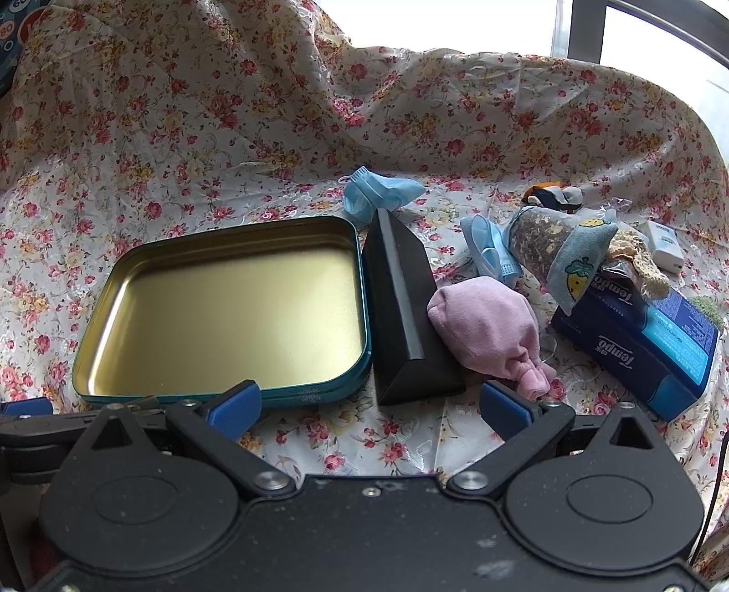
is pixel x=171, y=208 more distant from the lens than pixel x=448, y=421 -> yes
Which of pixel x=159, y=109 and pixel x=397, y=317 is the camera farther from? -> pixel x=159, y=109
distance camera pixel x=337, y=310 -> 0.307 m
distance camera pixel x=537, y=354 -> 0.228 m
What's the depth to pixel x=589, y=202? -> 0.390 m
